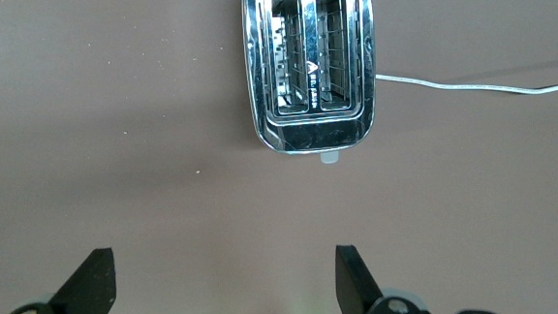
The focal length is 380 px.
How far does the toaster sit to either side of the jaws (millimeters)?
Close to 86 millimetres to the right.
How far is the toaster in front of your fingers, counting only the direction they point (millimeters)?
Something like 297 millimetres.
